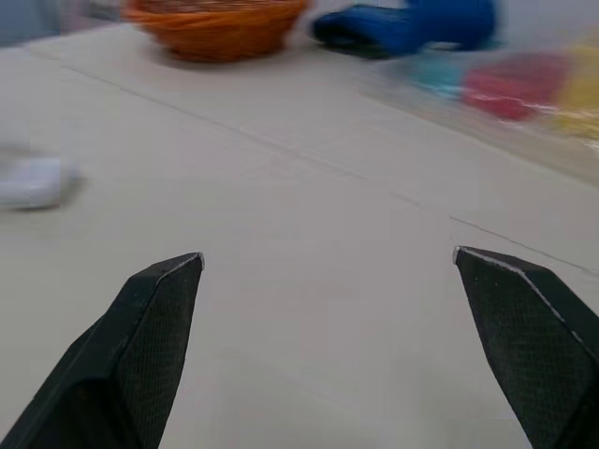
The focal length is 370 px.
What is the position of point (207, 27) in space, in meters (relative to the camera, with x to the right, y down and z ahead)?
(-0.127, -0.263, 0.475)

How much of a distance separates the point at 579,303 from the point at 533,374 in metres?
0.02

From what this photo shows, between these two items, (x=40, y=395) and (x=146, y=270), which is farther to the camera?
(x=146, y=270)

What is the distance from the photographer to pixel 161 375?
2.79 inches

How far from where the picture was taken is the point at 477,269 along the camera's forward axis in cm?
9.1

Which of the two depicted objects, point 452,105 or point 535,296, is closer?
point 535,296

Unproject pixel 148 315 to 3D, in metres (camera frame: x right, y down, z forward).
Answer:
(-0.029, 0.016, 0.067)

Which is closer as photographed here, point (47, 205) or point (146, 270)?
point (146, 270)

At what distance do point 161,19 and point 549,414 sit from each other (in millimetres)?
569

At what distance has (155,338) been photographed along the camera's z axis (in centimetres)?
6.9

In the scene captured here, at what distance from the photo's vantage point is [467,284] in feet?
0.32

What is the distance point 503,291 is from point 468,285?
17 mm

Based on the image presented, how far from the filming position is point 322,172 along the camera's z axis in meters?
0.32

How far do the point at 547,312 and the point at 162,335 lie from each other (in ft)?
0.24

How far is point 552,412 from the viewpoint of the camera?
2.55 inches

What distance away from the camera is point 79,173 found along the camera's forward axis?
0.989ft

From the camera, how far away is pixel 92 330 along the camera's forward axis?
6.2cm

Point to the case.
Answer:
(34, 181)
